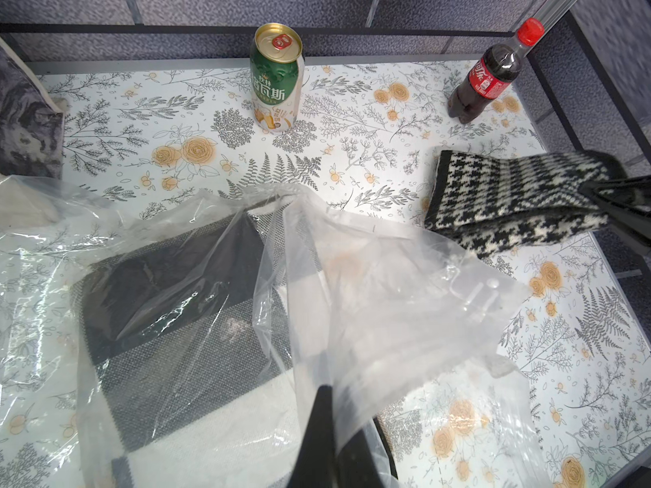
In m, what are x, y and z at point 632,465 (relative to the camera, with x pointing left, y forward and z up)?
(-0.448, 0.396, -0.303)

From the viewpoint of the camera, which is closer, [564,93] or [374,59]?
[374,59]

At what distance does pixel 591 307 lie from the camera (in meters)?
0.465

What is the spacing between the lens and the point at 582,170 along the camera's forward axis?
12.76 inches

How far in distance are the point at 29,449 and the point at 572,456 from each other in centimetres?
63.6

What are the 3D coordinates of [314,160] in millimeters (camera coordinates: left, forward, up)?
(16, 414, 118)

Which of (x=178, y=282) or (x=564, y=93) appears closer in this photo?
(x=178, y=282)

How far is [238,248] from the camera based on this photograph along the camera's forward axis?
1.019 feet

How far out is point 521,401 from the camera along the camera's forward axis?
385mm

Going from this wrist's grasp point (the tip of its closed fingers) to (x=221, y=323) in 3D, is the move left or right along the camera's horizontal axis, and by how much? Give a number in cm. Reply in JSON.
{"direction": "left", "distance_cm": 10.7}

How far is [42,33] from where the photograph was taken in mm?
352

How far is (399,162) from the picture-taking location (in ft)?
1.483

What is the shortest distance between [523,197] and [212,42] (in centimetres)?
49.5

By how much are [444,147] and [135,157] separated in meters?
0.479

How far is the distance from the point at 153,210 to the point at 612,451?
2.333ft

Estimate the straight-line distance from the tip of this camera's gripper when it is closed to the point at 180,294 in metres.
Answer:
0.237

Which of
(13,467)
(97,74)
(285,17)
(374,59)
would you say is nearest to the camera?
(13,467)

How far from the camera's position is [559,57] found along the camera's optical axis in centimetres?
57.4

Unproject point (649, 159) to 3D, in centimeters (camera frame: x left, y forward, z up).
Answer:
(-57.6, 47.8, 14.1)

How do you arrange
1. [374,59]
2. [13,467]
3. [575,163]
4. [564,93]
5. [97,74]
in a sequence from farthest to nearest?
[564,93] → [374,59] → [97,74] → [575,163] → [13,467]

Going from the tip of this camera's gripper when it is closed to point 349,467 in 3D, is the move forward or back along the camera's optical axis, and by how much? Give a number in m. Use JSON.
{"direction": "back", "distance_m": 0.034}

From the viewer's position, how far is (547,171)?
1.186 feet

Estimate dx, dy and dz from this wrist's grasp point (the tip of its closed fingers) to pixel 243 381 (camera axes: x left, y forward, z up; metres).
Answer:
(0.083, 0.180, -0.079)

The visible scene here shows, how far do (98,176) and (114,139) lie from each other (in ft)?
0.169

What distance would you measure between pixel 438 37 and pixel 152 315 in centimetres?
66.9

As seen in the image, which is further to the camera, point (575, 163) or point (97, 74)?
point (97, 74)

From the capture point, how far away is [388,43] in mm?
528
